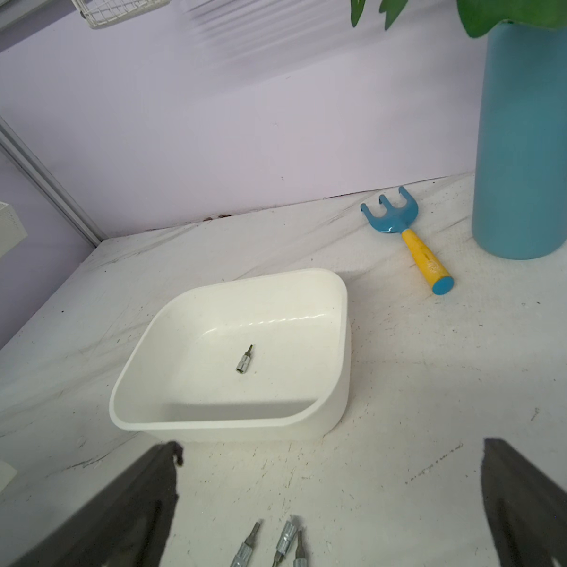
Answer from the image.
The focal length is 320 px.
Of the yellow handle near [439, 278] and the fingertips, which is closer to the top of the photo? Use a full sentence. The yellow handle near [439, 278] is closer to the top edge than the fingertips.
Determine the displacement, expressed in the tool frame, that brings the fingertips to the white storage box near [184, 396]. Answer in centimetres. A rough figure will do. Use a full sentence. The fingertips will meet the white storage box near [184, 396] after a gripper-frame move of 17 cm left, 20 cm down and 21 cm forward.
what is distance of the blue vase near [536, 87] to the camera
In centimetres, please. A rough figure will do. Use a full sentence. From the look of it, the blue vase near [536, 87] is 25 cm from the camera.
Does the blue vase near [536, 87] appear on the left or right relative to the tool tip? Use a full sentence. Relative to the end effector, the blue vase near [536, 87] falls on the right.
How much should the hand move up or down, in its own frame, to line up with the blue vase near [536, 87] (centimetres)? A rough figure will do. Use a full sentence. In the wrist camera image, the vertical offset of the blue vase near [536, 87] from the gripper's pointing line is 10 cm up.
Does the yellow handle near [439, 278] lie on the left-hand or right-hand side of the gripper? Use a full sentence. For alignment with the yellow handle near [439, 278], the direction of travel is right.
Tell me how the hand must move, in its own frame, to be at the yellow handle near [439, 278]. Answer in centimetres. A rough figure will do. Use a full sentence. The fingertips will meet the yellow handle near [439, 278] after a gripper-frame move of 12 cm right, 7 cm down and 25 cm forward.
